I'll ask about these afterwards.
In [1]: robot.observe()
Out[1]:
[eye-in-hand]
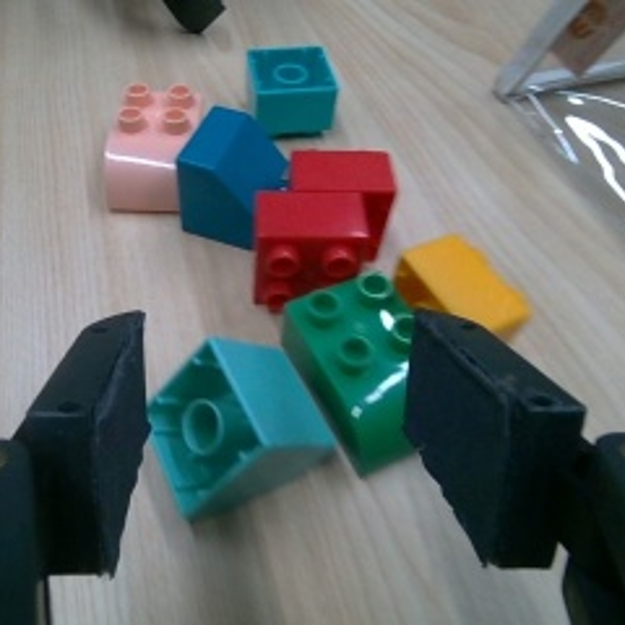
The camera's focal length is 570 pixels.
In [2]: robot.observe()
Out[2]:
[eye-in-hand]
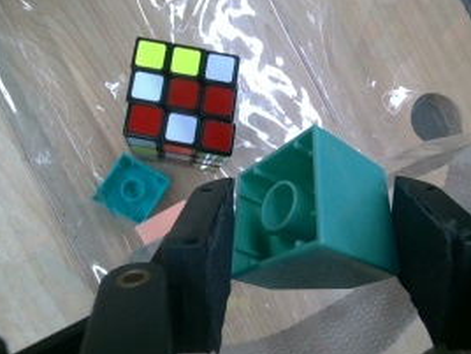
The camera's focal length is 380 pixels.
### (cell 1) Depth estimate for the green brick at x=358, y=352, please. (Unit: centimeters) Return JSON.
{"answer_cm": 14.8}

